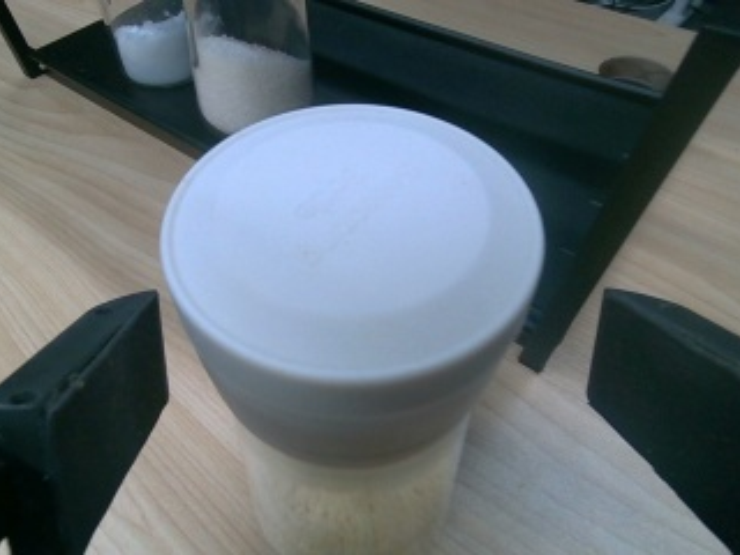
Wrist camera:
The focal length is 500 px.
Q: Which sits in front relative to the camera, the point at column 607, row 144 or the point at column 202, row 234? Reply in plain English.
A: The point at column 202, row 234 is in front.
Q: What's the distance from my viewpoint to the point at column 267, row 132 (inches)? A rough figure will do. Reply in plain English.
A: The depth is 3 inches.
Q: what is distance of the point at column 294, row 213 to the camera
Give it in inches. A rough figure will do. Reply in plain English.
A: That's 3 inches.
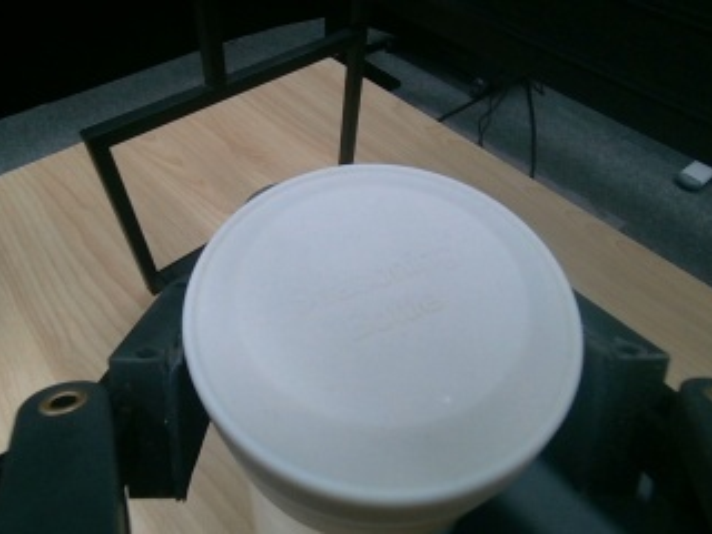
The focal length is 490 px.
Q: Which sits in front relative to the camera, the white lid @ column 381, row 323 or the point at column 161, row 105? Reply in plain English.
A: The white lid @ column 381, row 323 is in front.
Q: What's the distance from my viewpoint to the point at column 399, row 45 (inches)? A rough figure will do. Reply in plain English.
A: The depth is 81 inches.
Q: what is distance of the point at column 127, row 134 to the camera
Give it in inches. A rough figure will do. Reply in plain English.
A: That's 10 inches.
